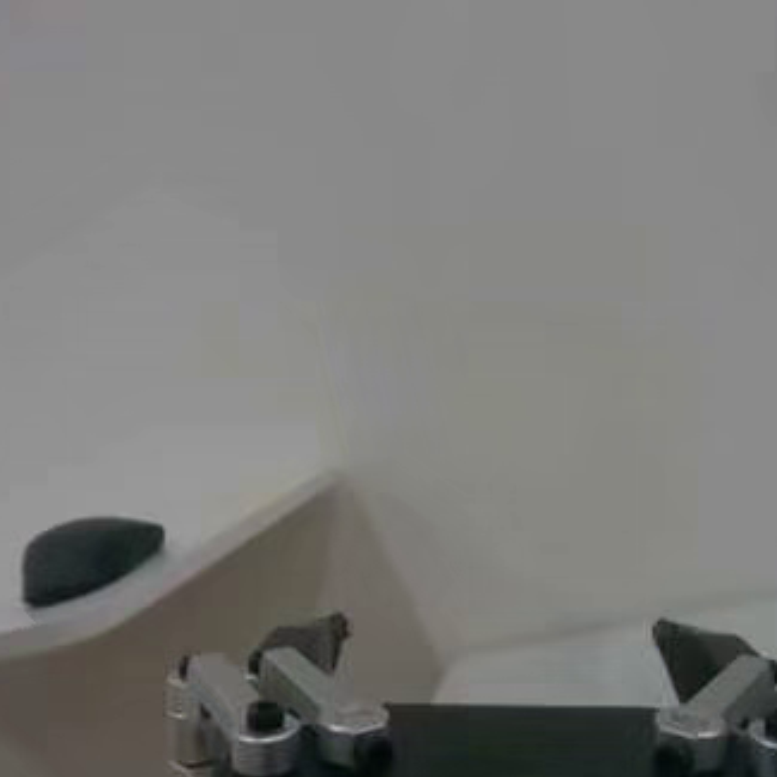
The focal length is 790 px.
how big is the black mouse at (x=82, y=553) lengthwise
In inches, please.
3.6 inches
